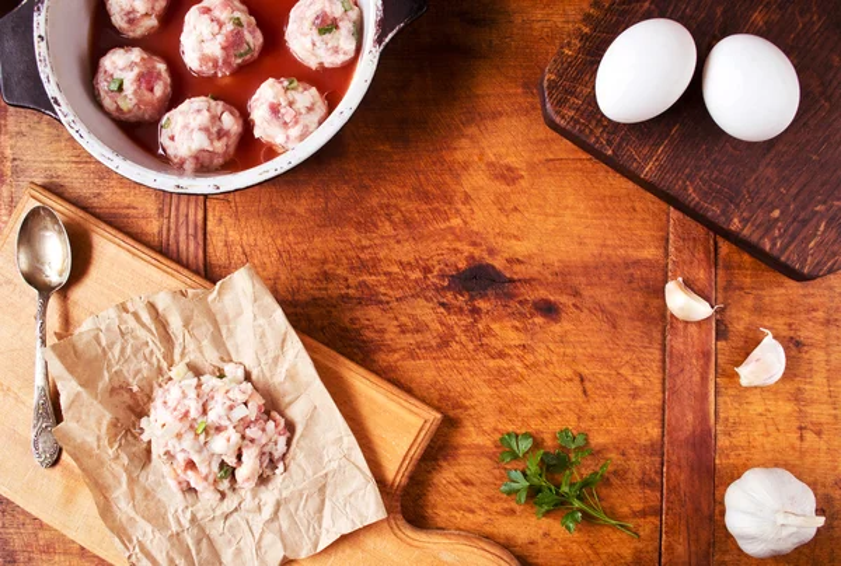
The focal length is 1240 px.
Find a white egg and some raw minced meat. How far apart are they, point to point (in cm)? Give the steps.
White egg: pixel (750, 87), depth ~ 61.3 cm
Raw minced meat: pixel (213, 432), depth ~ 64.0 cm
Gap in the image plane ~ 32.0 cm
Depth gap = 64.0 - 61.3 = 2.7 cm
Straight-line distance = sqrt(gap in the image plane**2 + depth gap**2) = sqrt(32.0**2 + 2.7**2) = 32.1 cm
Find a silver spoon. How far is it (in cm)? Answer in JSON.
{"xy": [45, 282], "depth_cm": 67.0}
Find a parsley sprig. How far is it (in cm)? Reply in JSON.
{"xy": [557, 479], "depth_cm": 68.2}
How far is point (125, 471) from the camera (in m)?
0.65
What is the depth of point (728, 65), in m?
0.62
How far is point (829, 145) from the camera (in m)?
0.65
